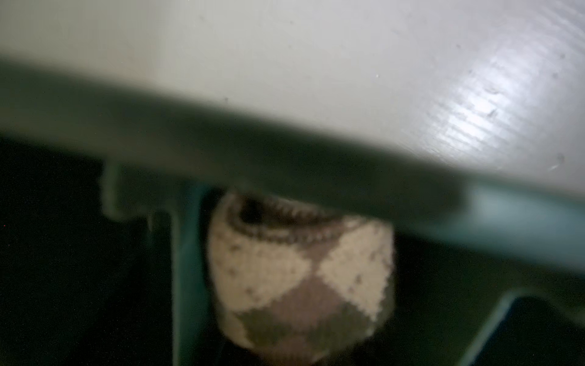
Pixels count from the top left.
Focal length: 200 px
Work out how far the point at (281,14) is from the camera's viewpoint.
Answer: 3.3 in.
How far is the point at (90,34) from where the picture was taken?
Answer: 3.5 in.
Find the distance between the point at (420,45) and the camera.
Answer: 3.3 in.
What is the depth value of the point at (483,34)?
Answer: 3.2 in.
Work out how far the point at (352,53) is from the camera's viewpoint.
Answer: 3.4 in.
